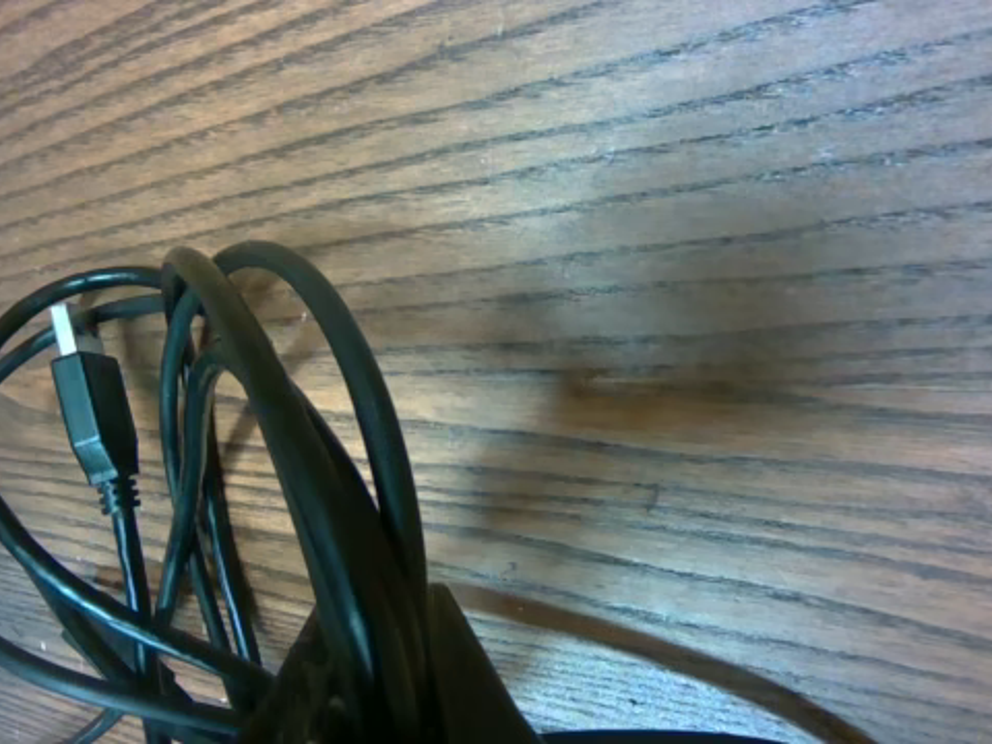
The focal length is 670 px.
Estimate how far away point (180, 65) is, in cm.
14.8
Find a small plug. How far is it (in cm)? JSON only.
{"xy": [87, 370], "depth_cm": 14.7}
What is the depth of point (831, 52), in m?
0.10
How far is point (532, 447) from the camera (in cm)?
13.1
